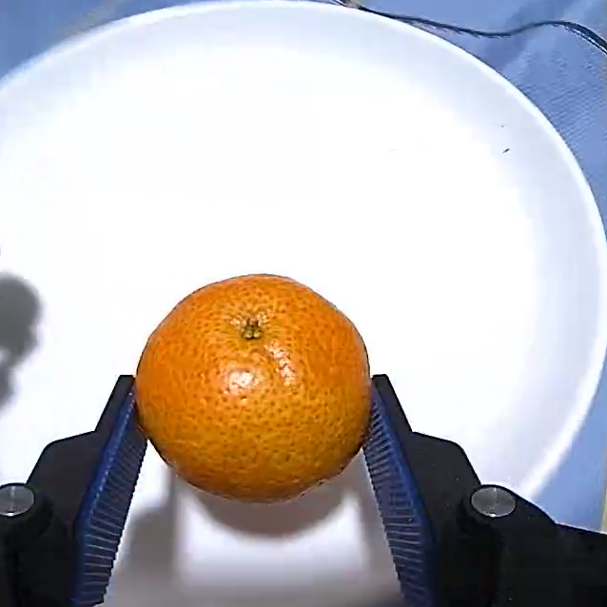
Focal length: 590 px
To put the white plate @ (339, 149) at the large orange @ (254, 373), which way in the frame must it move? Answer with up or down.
down
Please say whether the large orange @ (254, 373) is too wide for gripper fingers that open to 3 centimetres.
yes
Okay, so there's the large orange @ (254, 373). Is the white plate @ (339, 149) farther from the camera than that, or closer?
farther
